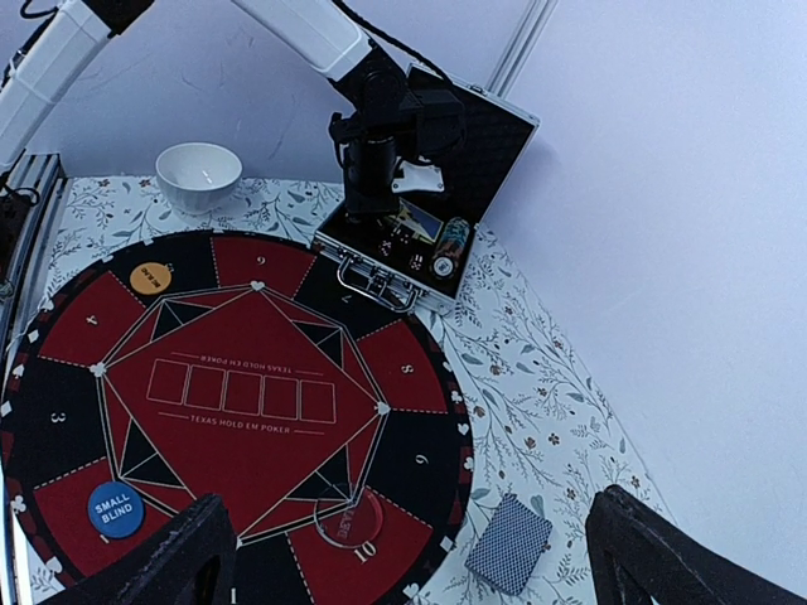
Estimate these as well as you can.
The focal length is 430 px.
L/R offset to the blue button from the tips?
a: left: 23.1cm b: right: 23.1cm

a: left: 23.1cm

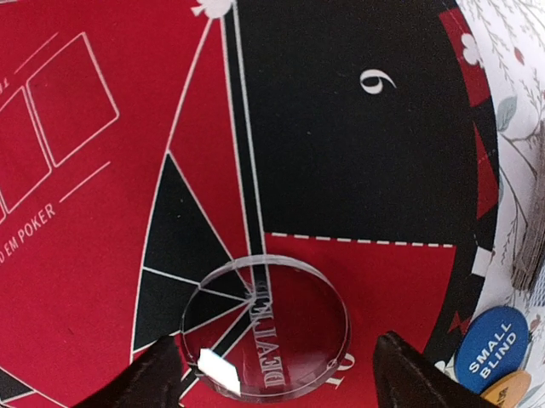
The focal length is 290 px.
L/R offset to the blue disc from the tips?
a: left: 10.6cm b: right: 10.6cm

b: right: 10.6cm

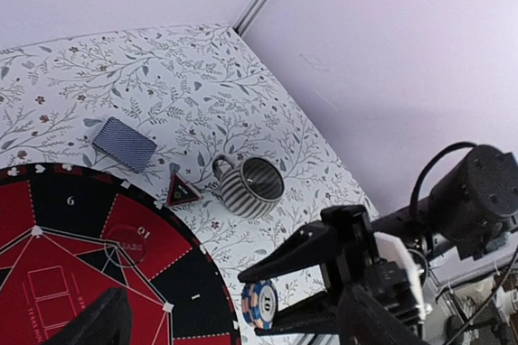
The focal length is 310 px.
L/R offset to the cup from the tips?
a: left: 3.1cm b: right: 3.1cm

b: right: 3.1cm

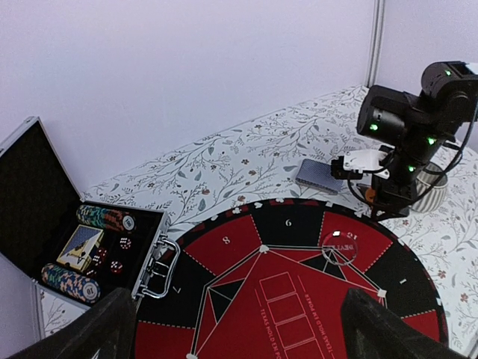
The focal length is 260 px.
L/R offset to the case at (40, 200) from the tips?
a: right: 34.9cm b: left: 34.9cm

b: left: 34.9cm

